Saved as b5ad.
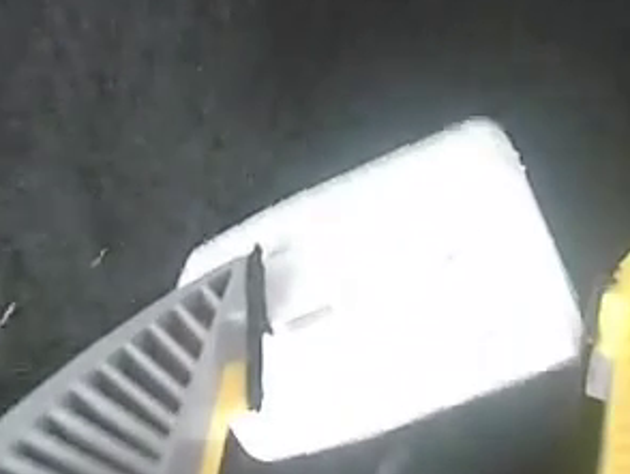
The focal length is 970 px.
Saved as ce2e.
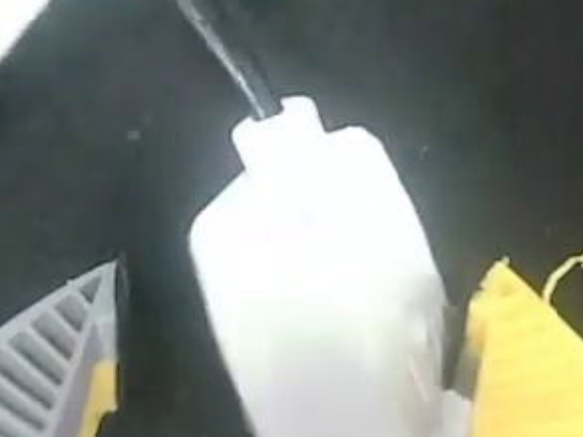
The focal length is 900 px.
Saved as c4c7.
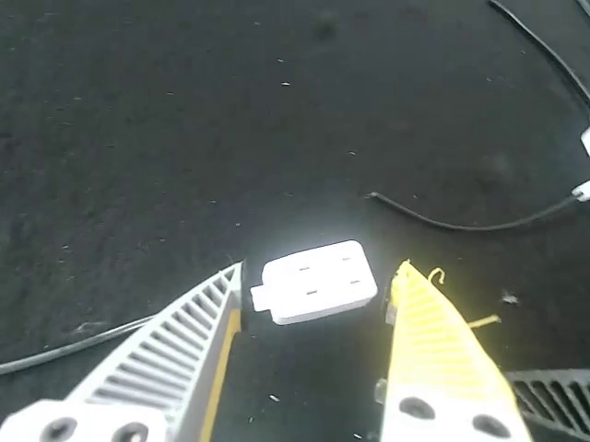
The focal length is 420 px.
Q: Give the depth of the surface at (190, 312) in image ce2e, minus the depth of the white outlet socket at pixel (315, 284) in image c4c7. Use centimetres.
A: -7.2 centimeters
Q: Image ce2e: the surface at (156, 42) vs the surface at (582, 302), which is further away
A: the surface at (582, 302)
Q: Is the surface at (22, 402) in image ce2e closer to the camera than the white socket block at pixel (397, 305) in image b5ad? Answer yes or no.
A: yes
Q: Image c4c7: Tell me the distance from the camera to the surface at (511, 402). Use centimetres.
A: 7.6 centimeters
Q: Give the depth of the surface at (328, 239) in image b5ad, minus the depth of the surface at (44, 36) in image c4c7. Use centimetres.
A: -15.0 centimeters
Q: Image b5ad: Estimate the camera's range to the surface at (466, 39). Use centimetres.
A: 13.1 centimeters
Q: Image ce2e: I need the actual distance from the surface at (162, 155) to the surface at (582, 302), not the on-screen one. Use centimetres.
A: 6.6 centimeters
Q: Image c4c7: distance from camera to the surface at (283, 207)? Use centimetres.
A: 24.1 centimeters
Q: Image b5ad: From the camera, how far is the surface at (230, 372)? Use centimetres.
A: 11.2 centimeters
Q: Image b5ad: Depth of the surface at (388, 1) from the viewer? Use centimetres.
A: 12.8 centimeters
